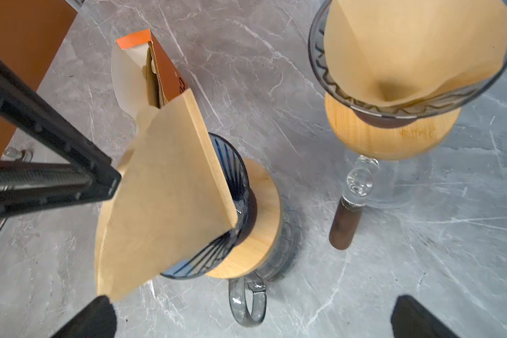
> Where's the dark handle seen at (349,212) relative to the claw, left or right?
right
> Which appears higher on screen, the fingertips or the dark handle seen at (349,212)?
the dark handle seen at (349,212)
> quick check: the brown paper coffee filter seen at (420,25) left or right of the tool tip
right
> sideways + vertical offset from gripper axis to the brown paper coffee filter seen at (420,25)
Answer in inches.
4.5 inches right, 3.0 inches up
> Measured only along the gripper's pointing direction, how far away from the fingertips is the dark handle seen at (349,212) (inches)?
approx. 4.8 inches
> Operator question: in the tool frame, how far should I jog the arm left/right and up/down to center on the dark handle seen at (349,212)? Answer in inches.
3.2 inches right, 2.3 inches down
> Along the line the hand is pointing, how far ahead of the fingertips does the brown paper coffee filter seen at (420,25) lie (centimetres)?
approx. 14.3 centimetres
